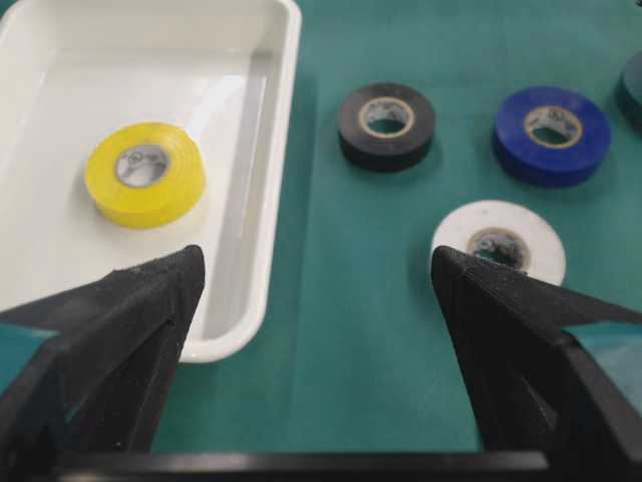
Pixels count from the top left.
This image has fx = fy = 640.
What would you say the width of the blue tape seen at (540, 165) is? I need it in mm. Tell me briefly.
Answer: The blue tape seen at (540, 165) measures 72 millimeters across.
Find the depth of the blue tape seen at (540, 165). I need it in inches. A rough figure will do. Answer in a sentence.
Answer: In this image, the depth of the blue tape seen at (540, 165) is roughly 16 inches.
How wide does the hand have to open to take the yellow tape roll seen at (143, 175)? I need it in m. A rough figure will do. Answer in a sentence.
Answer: The true width of the yellow tape roll seen at (143, 175) is 0.07 meters.
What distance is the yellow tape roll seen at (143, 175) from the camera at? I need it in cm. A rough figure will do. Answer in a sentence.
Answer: In camera coordinates, the yellow tape roll seen at (143, 175) has a depth of 43 centimeters.
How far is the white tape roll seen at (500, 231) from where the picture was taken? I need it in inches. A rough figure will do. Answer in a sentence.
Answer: From where the picture was taken, the white tape roll seen at (500, 231) is about 15 inches away.
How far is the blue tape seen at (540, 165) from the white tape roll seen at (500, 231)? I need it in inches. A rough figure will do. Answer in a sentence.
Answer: The segment joining the blue tape seen at (540, 165) and the white tape roll seen at (500, 231) has a length of 2 inches.
